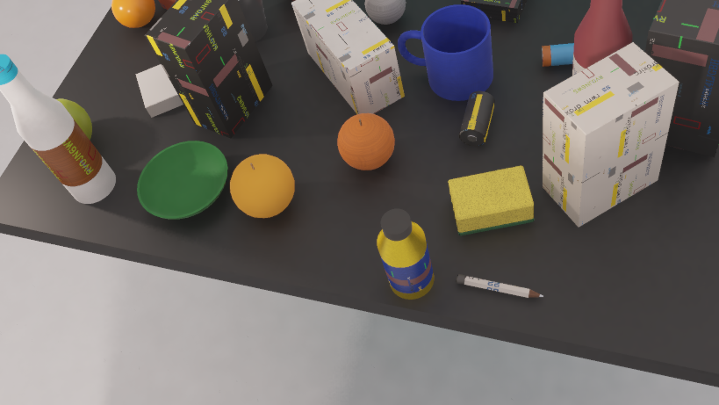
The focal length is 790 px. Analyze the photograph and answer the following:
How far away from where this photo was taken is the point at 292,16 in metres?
1.16

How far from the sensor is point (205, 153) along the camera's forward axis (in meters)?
1.02

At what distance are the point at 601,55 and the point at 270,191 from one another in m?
0.39

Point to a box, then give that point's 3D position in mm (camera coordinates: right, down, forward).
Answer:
[606,133], at (237, -67, 758)

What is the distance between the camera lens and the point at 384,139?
93.3cm

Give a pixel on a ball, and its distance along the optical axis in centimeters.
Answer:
(384, 3), 106.7 centimeters

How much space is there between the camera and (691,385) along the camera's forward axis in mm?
1396

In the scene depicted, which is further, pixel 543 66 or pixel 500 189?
pixel 543 66

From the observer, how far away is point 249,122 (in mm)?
1057

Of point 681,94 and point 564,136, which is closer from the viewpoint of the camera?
point 564,136

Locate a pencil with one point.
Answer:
[496,286]

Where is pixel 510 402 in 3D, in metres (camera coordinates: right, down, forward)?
(0.275, 0.365, 1.439)

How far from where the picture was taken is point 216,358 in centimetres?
159.9

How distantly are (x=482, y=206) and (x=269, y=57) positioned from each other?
0.42 metres

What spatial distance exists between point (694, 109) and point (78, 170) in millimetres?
722

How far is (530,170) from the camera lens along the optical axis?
0.93 m

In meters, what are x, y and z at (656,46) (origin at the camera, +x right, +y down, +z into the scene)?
(0.302, -0.159, 0.802)

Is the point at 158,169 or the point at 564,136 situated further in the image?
the point at 158,169

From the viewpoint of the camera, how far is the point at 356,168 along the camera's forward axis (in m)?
0.95

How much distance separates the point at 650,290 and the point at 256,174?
0.45 meters
